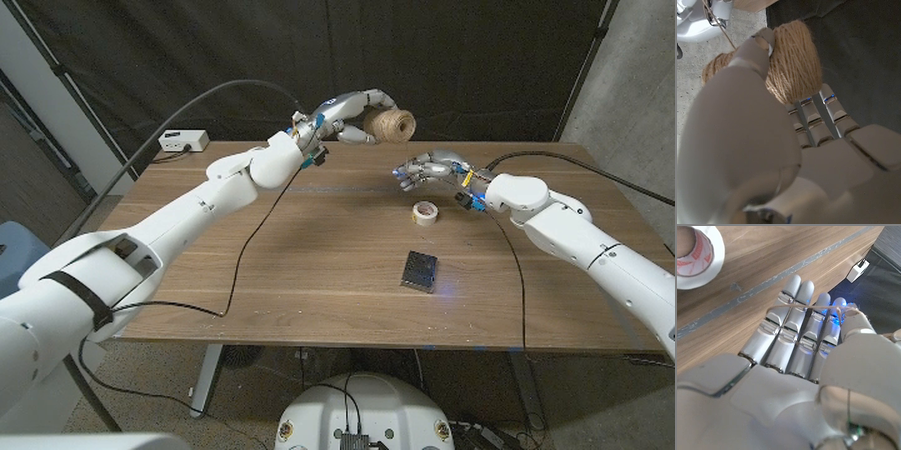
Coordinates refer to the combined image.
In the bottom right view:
### How far off is the surface at (860, 292) from whoever took this picture? Roughly is fine.
30 inches.

### Between the tape roll near (681, 251) and the surface at (727, 279), which is at greater depth?
The surface at (727, 279).

### Can you tell how far the surface at (798, 248) is from the camera? Roughly is fine.
11 inches.

